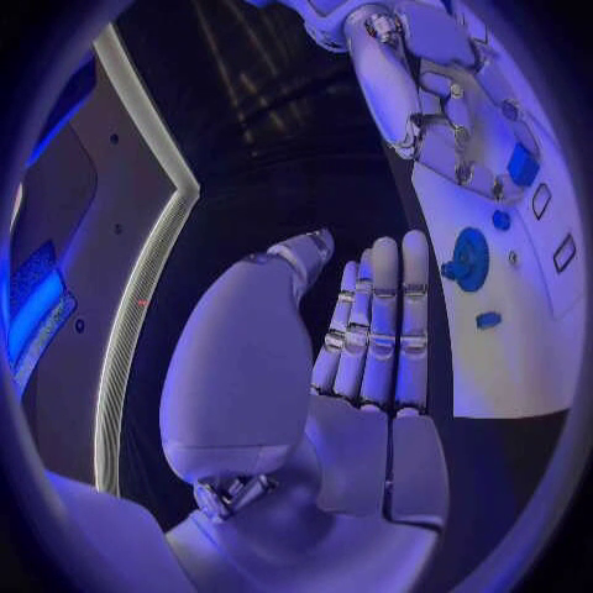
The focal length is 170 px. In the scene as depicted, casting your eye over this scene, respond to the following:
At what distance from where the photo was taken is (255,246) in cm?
83.1

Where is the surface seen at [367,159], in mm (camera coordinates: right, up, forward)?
(427, 688, 859)

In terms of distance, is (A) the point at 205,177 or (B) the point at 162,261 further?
(A) the point at 205,177

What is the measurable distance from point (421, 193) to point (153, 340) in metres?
1.329

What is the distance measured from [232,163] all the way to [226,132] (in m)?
0.235

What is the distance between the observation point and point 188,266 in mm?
951

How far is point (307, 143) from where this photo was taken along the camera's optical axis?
3.301ft

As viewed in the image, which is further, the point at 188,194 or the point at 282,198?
the point at 188,194

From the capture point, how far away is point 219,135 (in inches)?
42.43

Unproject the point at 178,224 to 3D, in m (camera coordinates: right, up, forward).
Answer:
(-1.044, 0.500, 1.154)

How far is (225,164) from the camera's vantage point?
1.256 m

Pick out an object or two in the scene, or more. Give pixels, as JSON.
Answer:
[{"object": "task board", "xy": [519, 358]}]

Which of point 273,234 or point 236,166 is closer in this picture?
point 273,234

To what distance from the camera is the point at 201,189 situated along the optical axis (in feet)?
4.794

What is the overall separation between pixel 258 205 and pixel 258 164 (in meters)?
0.484

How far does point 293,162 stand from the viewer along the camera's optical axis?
3.515ft

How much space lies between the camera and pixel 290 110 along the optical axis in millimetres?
862

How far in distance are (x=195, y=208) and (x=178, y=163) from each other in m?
0.385
